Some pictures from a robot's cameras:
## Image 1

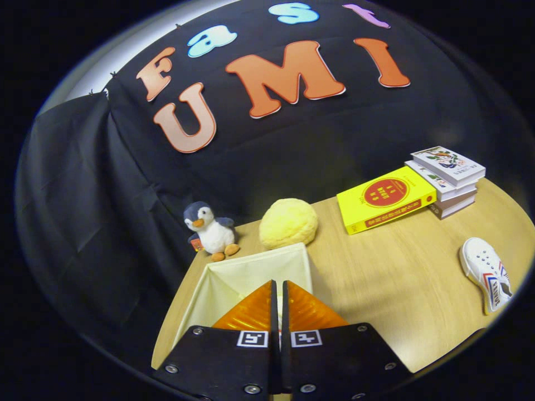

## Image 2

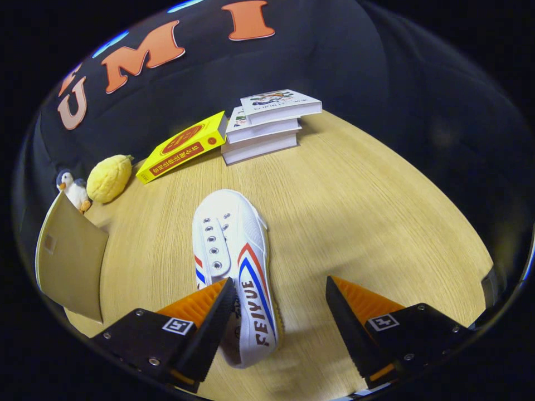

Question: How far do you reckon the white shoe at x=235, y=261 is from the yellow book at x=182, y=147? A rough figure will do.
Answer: about 0.33 m

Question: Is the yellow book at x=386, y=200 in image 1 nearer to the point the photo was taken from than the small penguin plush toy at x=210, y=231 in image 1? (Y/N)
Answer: Y

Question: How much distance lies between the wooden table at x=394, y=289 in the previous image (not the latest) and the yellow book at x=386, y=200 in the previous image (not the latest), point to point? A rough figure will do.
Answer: about 0.26 m

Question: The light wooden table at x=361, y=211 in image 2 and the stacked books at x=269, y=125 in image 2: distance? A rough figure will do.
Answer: about 0.26 m

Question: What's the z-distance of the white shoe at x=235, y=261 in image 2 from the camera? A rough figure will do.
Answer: about 0.16 m

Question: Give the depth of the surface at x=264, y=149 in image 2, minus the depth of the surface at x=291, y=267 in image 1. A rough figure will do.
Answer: 0.11 m

